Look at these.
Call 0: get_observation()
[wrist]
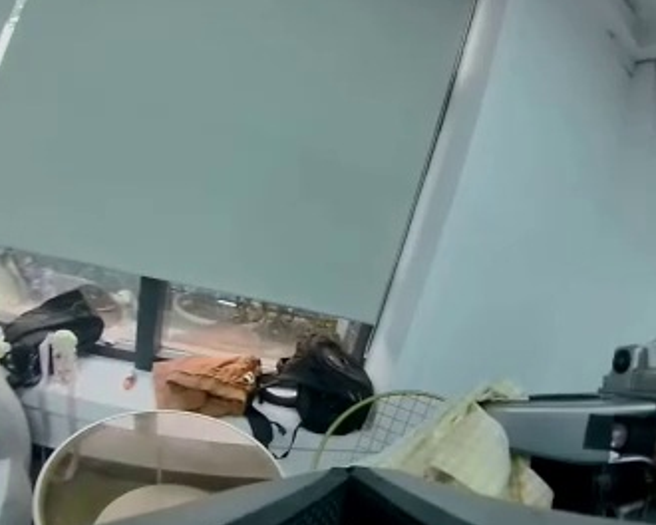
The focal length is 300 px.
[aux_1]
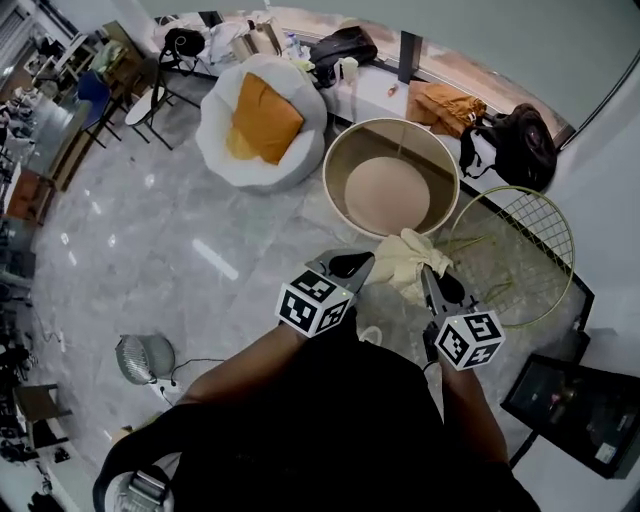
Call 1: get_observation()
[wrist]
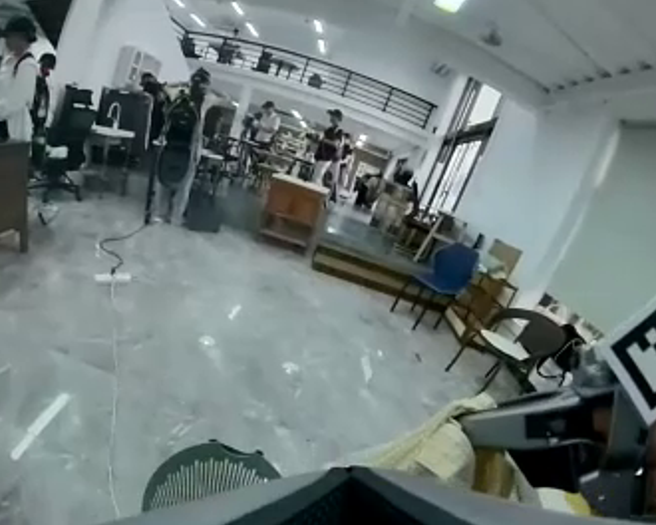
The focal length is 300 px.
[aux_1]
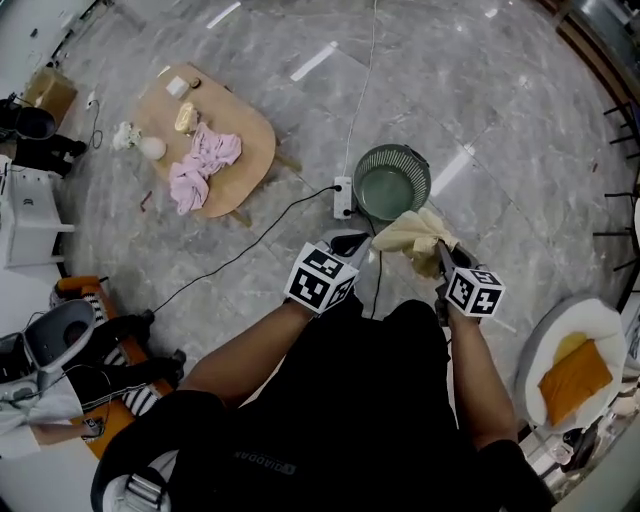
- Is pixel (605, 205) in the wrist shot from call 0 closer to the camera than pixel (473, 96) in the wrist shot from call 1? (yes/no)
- Yes
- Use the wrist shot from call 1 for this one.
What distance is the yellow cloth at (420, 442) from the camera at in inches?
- 7.9 in
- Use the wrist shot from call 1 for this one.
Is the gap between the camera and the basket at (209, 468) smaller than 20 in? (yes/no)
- No
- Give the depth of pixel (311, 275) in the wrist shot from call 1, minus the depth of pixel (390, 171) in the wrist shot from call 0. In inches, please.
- 66.1 in
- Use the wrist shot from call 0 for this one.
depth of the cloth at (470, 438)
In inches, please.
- 4.8 in
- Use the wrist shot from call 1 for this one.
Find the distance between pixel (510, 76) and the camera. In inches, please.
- 113.7 in
